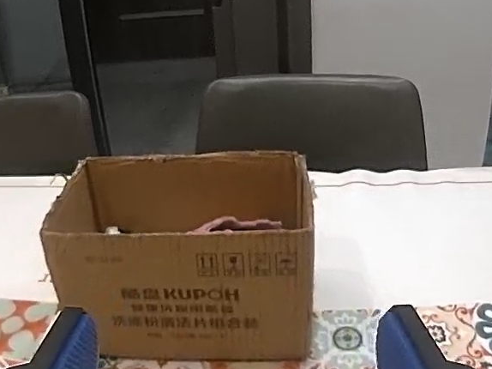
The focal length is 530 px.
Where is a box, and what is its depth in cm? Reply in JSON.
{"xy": [181, 261], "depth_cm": 42.6}
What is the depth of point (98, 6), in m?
3.449
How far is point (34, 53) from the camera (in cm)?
173.6
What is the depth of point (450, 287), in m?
0.552
